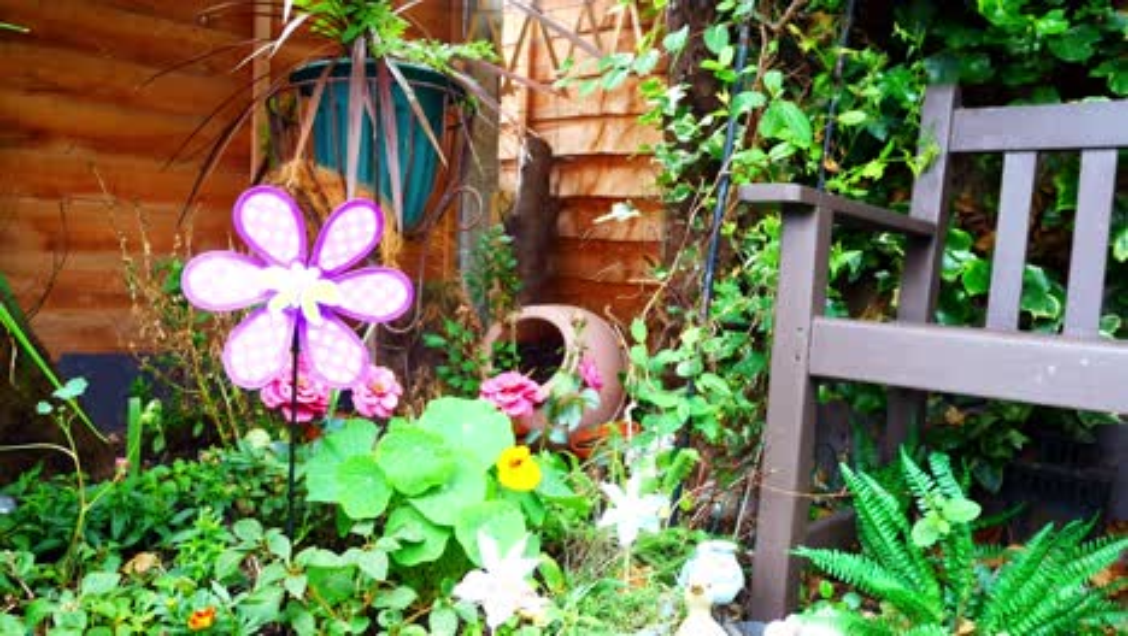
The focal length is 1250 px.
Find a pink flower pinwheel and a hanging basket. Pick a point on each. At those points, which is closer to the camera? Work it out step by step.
Pink flower pinwheel: pixel (297, 290), depth ≈ 140.2 cm
Hanging basket: pixel (372, 131), depth ≈ 220.6 cm
Compare the depths: 140.2 < 220.6
Closer: pink flower pinwheel
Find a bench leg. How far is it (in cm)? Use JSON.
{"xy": [789, 415], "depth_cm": 163.0}
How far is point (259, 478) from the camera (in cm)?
178.3
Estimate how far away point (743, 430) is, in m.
1.932
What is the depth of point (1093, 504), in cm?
212.4
